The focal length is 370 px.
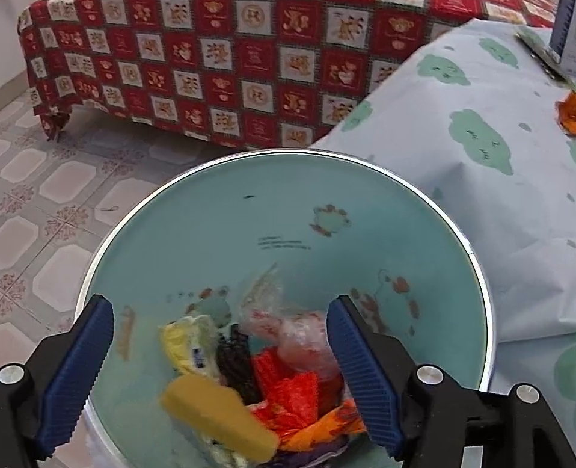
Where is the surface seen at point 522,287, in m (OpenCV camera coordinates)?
(0.132, 0.031, 0.175)

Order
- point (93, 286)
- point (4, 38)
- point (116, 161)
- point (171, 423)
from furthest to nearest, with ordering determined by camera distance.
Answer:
point (4, 38) → point (116, 161) → point (171, 423) → point (93, 286)

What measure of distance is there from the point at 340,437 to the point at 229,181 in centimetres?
20.0

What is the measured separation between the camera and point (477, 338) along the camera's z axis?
169 mm

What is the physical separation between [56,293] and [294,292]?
32.14 inches

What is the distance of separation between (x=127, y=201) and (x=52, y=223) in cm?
26.3

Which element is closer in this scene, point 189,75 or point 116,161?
point 189,75

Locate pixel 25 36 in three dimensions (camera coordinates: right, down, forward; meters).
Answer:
(-0.861, -0.668, 0.887)

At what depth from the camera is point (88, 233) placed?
3.178ft

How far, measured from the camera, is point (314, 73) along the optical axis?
0.715m

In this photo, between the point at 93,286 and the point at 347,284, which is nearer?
the point at 93,286

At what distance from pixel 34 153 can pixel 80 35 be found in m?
0.643

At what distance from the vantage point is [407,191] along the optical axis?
22.6 cm

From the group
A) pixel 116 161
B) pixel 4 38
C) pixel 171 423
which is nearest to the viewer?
pixel 171 423

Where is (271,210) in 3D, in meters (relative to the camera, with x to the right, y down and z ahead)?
(-0.012, -0.017, 0.278)

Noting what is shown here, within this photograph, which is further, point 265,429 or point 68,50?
point 68,50

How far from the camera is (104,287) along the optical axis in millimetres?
190

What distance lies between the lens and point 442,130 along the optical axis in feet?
0.817

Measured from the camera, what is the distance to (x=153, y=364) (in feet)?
0.783

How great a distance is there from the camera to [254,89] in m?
0.801

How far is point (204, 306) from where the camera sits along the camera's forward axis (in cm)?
31.6

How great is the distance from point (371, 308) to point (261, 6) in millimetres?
615

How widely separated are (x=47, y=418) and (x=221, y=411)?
7.42 inches
